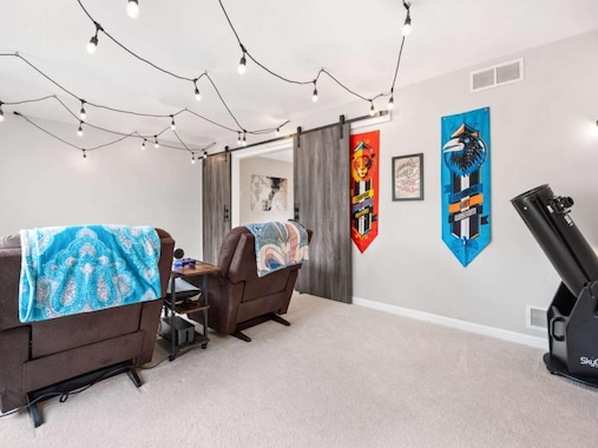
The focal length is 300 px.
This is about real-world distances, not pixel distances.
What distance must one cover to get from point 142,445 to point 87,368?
2.29 ft

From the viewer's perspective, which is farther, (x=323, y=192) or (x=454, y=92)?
(x=323, y=192)

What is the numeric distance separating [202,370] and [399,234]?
235 cm

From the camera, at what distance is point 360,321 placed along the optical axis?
10.2 ft

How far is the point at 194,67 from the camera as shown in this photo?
2.87m

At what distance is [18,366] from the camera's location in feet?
5.30

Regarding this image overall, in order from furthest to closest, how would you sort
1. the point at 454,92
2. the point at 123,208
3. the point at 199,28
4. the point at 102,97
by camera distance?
1. the point at 123,208
2. the point at 102,97
3. the point at 454,92
4. the point at 199,28

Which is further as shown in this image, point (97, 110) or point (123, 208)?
point (123, 208)

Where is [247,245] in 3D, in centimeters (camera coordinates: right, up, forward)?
(-42, -18, 247)

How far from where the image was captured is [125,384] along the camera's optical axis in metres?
1.96

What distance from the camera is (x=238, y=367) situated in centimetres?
220

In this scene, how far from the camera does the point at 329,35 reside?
2.35 m

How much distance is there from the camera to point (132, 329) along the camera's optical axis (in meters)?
2.00

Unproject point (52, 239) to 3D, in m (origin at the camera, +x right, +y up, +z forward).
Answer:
(-1.30, -0.08, 1.60)

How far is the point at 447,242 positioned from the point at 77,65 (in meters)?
3.91

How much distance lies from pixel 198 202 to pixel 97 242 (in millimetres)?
4475

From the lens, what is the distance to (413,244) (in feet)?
10.5

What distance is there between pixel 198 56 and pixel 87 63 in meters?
1.06

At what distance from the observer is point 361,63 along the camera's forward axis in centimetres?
278

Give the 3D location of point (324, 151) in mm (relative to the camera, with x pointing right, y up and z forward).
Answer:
(344, 948, 3910)

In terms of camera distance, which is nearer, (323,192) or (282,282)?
(282,282)

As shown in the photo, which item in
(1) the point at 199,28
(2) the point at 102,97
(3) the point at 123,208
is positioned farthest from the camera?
(3) the point at 123,208

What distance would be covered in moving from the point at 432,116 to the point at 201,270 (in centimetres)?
269
